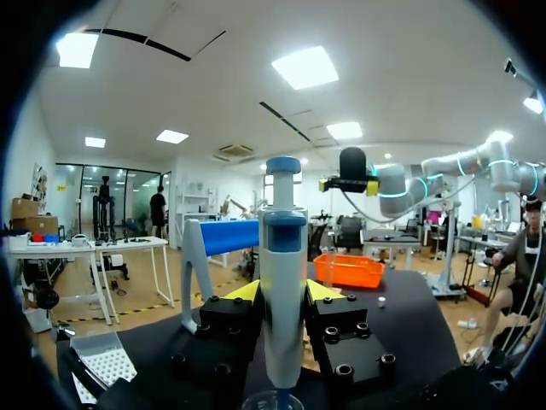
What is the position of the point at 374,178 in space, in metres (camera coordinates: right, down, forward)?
(0.214, -0.084, 0.381)

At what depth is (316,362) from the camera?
24.8 centimetres

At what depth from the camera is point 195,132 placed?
121.78 inches

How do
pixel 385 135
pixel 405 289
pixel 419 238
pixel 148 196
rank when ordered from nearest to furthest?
pixel 405 289, pixel 385 135, pixel 419 238, pixel 148 196

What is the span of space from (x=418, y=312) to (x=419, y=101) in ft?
9.087

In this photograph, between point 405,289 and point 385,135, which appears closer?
point 405,289

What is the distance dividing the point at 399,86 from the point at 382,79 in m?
0.280

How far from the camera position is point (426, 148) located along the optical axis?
9.877ft

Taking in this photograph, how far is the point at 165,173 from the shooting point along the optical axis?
15.337 feet

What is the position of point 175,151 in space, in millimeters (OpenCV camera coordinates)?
(-2796, -1633, 3944)

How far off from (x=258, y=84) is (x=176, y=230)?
4.047m

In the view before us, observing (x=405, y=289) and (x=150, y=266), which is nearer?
(x=405, y=289)

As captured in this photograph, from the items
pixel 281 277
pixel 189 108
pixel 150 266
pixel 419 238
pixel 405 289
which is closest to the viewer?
pixel 281 277

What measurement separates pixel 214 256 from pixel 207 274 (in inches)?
154.17

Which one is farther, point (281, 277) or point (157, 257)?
point (157, 257)

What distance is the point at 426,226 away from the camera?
367.7 centimetres

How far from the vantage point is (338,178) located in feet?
1.354

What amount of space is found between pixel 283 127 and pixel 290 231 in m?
3.464

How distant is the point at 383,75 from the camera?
140.7 cm

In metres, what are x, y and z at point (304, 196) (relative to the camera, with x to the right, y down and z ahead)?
(0.729, -0.575, 6.033)

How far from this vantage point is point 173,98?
1.852m

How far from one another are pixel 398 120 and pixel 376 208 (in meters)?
2.954

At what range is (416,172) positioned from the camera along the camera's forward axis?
14.040ft
